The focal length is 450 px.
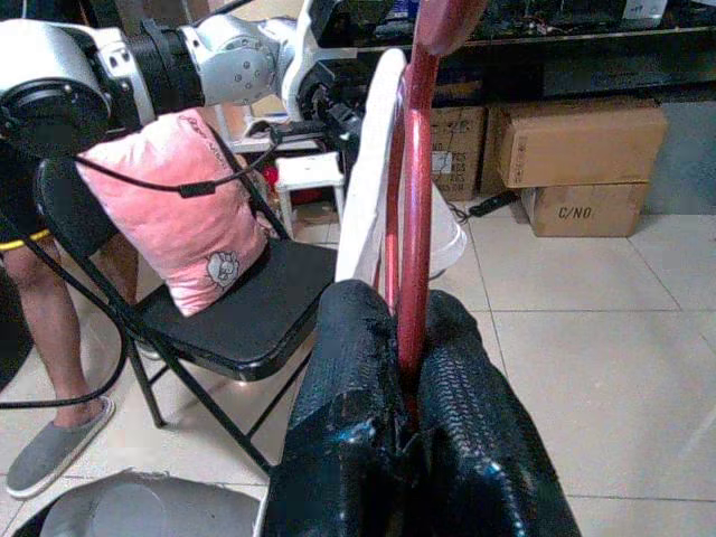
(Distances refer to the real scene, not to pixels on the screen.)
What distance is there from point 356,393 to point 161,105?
34.0 cm

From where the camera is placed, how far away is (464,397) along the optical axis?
61 mm

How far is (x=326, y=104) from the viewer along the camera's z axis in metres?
0.323

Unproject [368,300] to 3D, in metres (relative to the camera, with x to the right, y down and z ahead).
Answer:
(0.002, 0.007, 0.084)

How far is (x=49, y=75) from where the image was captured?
26.9cm

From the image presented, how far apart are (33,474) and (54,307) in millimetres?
379

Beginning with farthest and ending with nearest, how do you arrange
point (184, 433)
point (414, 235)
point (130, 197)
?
point (184, 433) → point (130, 197) → point (414, 235)

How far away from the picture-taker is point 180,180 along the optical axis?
33.90 inches

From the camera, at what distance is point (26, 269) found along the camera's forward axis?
101.8cm

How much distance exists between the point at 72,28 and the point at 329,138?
0.605 ft

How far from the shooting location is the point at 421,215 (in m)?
0.069

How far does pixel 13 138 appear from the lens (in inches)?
11.02

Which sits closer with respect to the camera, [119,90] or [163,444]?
[119,90]

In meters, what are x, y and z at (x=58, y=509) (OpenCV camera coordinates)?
(-0.176, 0.144, 0.262)

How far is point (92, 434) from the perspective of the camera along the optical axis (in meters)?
1.135

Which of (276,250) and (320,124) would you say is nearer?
(320,124)

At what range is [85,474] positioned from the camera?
106.9cm

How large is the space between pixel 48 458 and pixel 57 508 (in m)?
1.009

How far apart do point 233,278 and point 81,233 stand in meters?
0.292

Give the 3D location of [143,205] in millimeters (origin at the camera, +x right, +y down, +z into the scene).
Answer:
(-398, -105, 827)

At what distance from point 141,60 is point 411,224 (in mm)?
325

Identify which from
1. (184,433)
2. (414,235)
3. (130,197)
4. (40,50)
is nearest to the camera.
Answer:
(414,235)

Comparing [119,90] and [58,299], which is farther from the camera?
[58,299]
